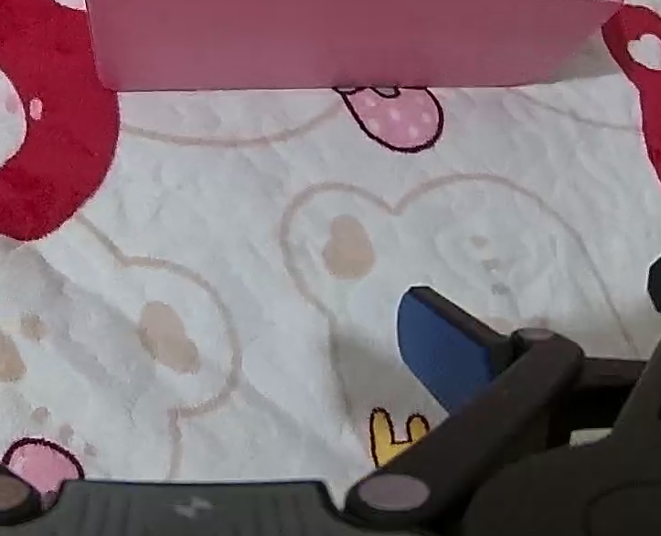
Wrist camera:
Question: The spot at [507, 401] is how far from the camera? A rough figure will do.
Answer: 0.09 m or so.

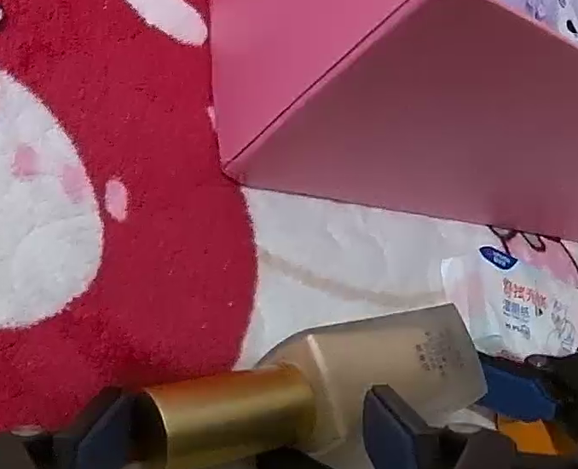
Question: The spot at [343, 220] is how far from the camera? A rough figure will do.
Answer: 0.23 m or so.

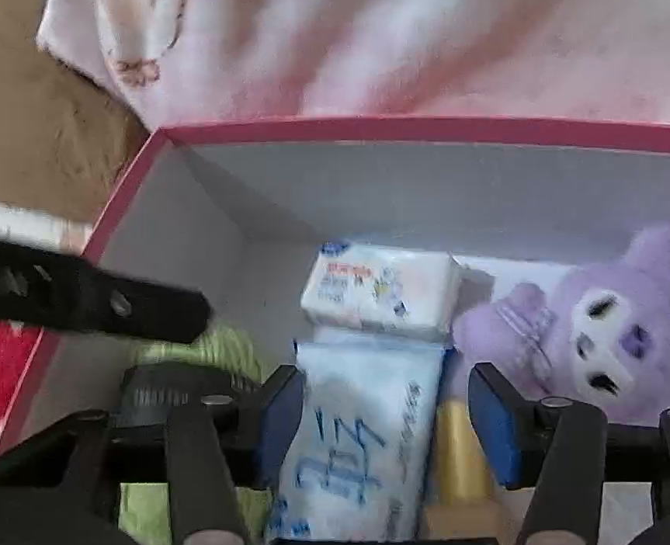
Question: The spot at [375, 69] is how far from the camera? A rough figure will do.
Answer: 0.27 m or so.

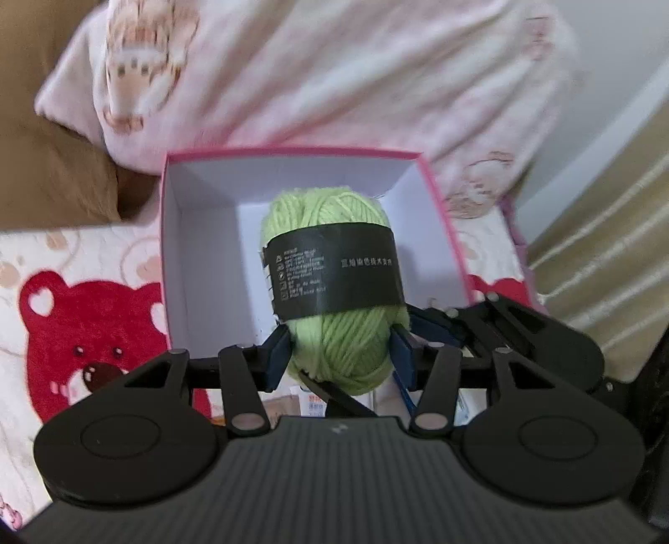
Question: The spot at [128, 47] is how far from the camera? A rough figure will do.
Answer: 0.18 m or so.

